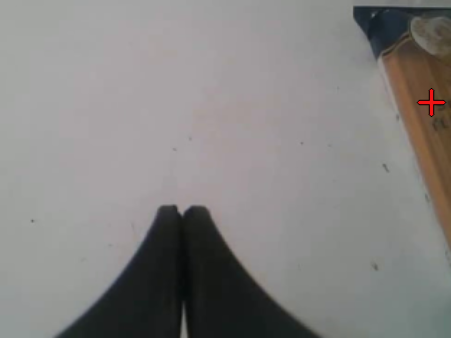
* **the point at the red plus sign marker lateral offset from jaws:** Right by 17 centimetres
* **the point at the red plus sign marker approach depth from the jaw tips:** 19 centimetres
